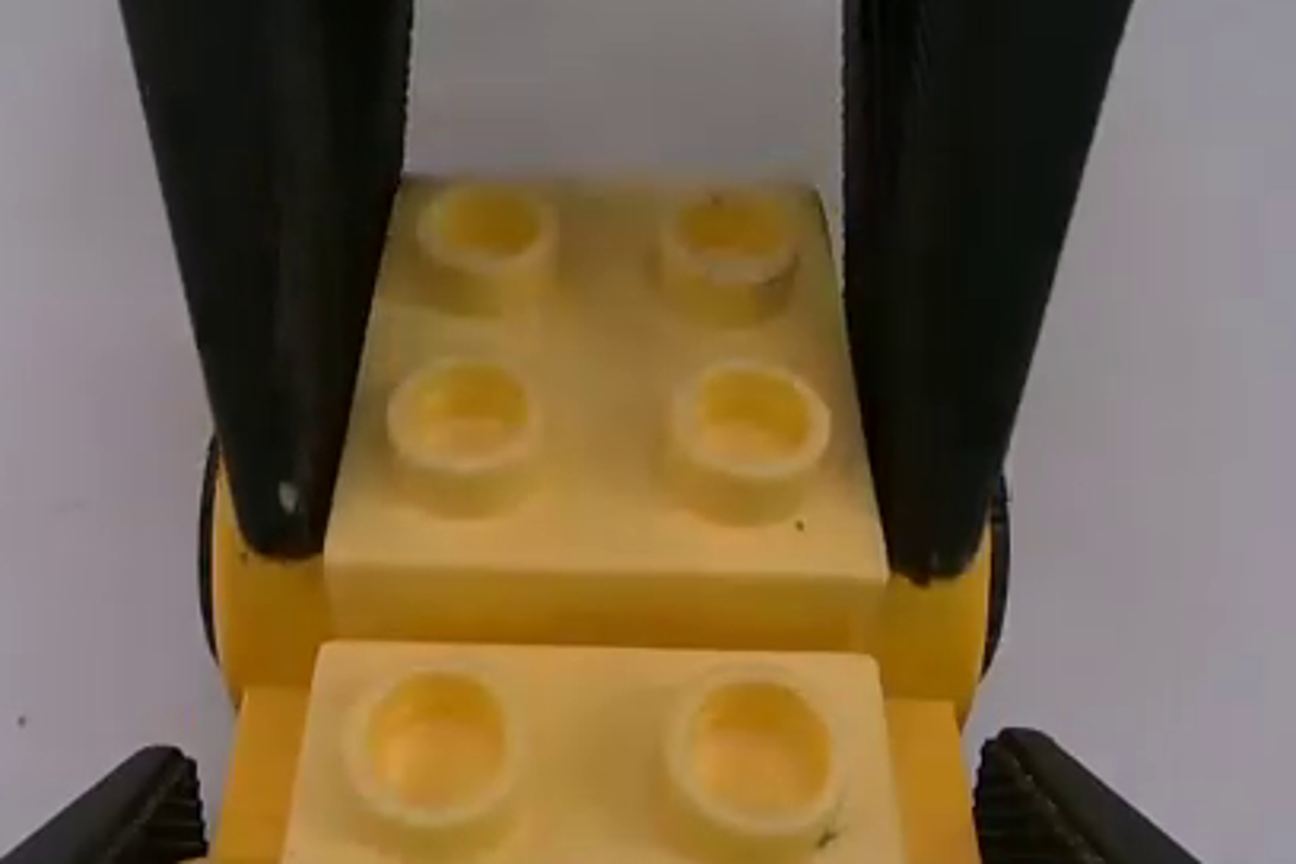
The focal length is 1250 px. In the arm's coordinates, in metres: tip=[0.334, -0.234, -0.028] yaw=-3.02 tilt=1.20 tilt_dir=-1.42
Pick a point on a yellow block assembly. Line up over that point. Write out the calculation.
Yellow block assembly: at (601, 735)
Going straight down, the gripper lands at: (586, 811)
Offset right in the image ≈ 0.003 m
Offset up in the image ≈ -0.008 m (measured in the arm's xy plane; from this camera angle, the point appears above the landing spot)
Image right, in the arm's axes = (cos(yaw), sin(yaw)) = (cos(-3.02), sin(-3.02)) = (-0.993, -0.121)
Image up, in the arm's axes = (-sin(yaw), cos(yaw)) = (0.121, -0.993)
Move = offset right × image right + offset up × image up = 0.003 × (-0.993, -0.121) + (-0.008) × (0.121, -0.993) = (-0.004, 0.008) m
Target = tip + move = (0.334, -0.234) + (-0.004, 0.008) = (0.330, -0.226) m
Distance to move = √((-0.004)² + 0.008²) = 0.009 m
Lined up already (within 0.02 m)? 0.009 < 0.02, so yes
